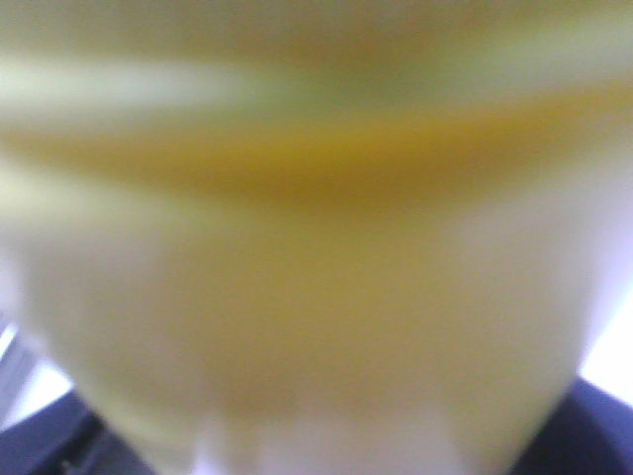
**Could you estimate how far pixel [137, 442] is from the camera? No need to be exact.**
0.13 metres

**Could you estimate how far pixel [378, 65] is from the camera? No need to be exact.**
0.26 metres

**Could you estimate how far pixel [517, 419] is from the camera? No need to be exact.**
0.16 metres

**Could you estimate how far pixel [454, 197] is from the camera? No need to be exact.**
0.22 metres

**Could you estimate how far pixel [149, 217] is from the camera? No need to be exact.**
0.23 metres

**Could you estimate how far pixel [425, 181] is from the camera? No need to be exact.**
0.23 metres

